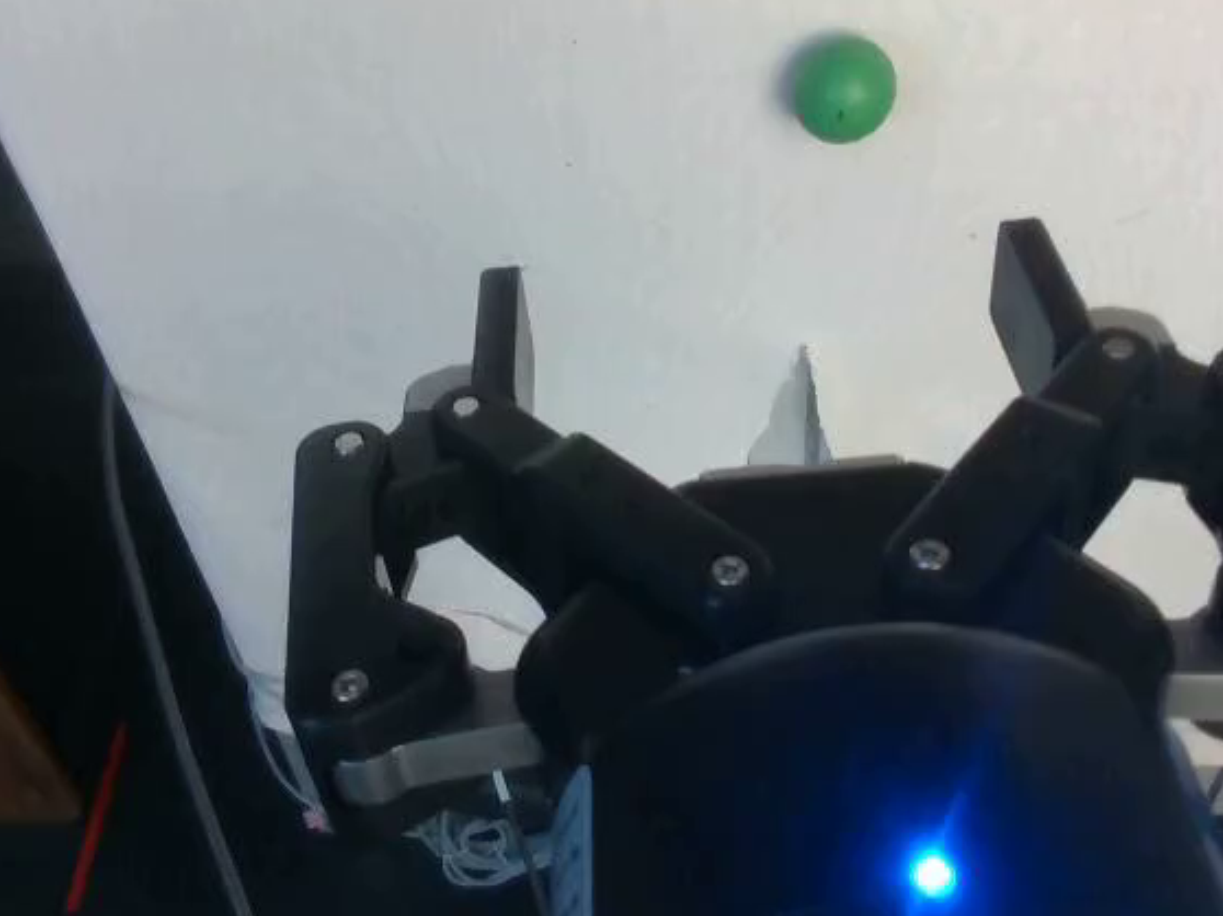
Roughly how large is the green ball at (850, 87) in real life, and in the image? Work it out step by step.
Actual size ~ 4.2 cm
Endpoints: (792, 95), (894, 82)
Apparent size = sqrt((894 - 792)**2 + (95 - 82)**2) = 103 px
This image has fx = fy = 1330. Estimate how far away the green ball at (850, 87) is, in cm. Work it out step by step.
Depth = focal length * actual size / apparent size = 1330 * 4.2 / 103 = 54.2 cm
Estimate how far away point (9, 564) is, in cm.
132.4
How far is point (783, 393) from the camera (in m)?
0.720
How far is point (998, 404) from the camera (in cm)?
72.3
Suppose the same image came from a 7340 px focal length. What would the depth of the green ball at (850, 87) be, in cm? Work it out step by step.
Depth = focal length * actual size / apparent size = 7340 * 4.2 / 103 = 299.3 cm
